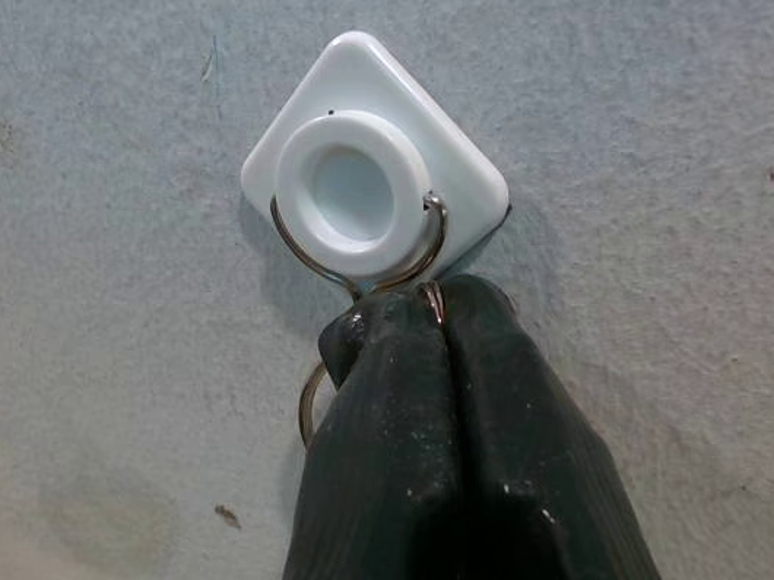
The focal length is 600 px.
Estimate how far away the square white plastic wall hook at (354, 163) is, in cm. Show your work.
Physical size ≈ 4.0 cm
Edge pixels: (291, 96), (449, 264)
Size in the image = √((449 - 291)² + (264 - 96)²) = 231 px
Distance = focal length × physical size / size in the image = 600 × 4.0 / 231 = 10.4 cm
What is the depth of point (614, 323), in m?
0.10
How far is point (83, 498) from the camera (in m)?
0.21
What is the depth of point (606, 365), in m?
0.10
